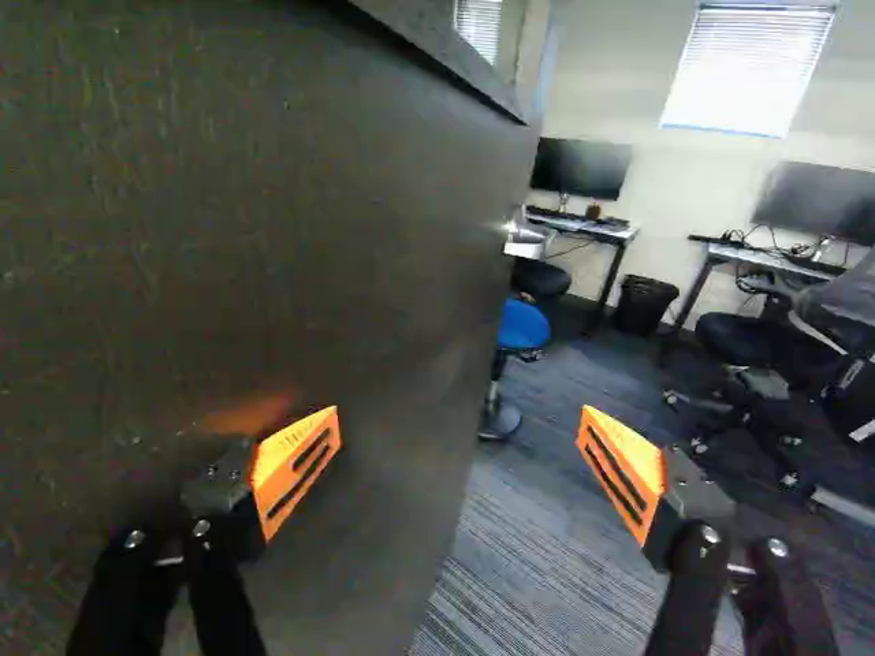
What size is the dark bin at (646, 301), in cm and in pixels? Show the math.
Physical span ≈ 42.1 cm
Edge pixels: (639, 334), (652, 279)
Span in pixels = √((652 - 639)² + (334 - 279)²) = 57 px
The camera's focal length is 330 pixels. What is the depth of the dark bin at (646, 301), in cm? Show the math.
Depth = focal length · physical span / span in pixels = 330 · 42.1 / 57 = 243.7 cm
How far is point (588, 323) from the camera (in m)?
2.64
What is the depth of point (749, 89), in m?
1.86
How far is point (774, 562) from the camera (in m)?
0.09
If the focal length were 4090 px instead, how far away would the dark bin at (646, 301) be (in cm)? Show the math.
Depth = focal length · physical span / span in pixels = 4090 · 42.1 / 57 = 3020.9 cm
